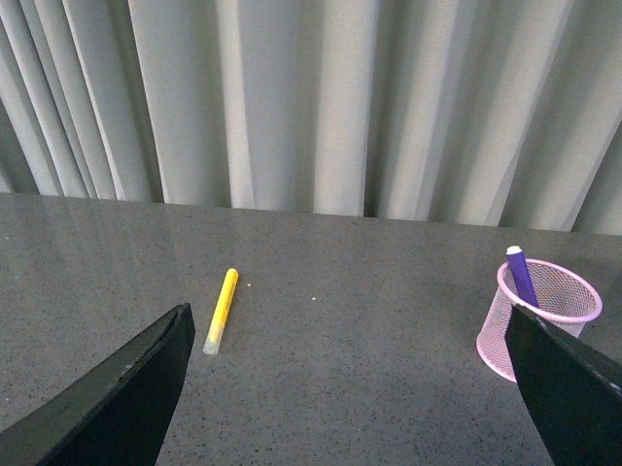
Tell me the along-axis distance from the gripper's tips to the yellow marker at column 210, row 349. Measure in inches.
~8 inches
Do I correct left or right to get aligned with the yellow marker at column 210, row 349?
left
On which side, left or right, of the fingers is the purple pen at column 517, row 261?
right
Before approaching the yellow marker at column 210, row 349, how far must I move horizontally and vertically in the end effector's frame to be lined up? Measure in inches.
4 inches to the left / 9 inches down
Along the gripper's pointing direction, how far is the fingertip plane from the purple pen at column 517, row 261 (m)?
~0.24 meters
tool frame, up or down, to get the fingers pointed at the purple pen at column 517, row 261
down
